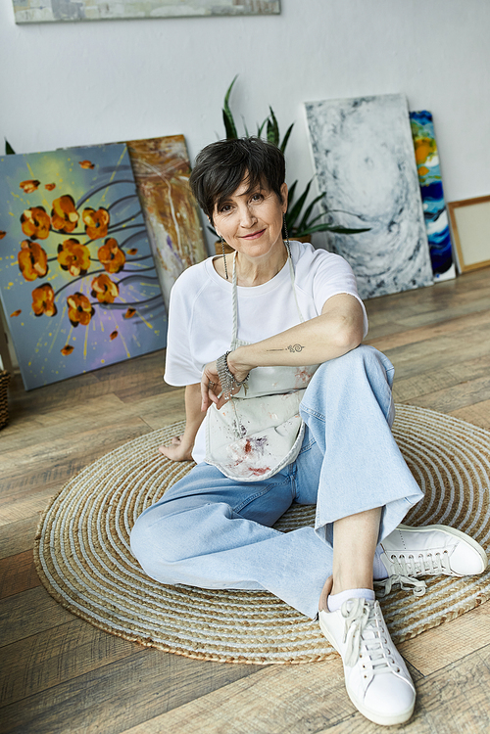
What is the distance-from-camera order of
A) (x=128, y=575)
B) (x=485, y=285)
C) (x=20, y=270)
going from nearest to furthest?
(x=128, y=575), (x=20, y=270), (x=485, y=285)

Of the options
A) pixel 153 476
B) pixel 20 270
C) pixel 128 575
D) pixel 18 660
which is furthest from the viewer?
pixel 20 270

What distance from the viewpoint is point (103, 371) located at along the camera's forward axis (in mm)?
2992

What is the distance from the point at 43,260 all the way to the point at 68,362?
1.64 feet

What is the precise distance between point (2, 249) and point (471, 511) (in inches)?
90.2

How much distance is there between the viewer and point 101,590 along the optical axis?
1.29 meters

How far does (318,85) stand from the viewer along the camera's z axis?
362 centimetres

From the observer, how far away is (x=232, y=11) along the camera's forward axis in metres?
3.28

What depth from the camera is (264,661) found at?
3.40 feet

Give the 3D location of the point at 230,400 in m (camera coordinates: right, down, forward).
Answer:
(-0.03, 0.08, 1.41)

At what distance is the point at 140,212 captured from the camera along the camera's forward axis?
314 cm

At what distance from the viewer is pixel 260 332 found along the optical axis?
4.51ft

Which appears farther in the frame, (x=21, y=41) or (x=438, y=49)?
(x=438, y=49)

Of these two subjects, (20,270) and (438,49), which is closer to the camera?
(20,270)

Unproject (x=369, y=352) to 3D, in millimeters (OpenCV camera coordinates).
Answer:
(231, -26, 1103)

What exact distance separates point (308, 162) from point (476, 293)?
1284mm

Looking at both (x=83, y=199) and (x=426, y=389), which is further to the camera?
(x=83, y=199)

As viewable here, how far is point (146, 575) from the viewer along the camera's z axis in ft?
4.37

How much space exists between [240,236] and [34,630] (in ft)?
2.97

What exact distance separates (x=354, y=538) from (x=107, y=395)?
177 cm

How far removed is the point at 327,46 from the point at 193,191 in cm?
286

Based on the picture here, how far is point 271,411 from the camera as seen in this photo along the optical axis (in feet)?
4.54

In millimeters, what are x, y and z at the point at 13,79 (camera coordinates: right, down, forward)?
(-1106, -1373, 2852)
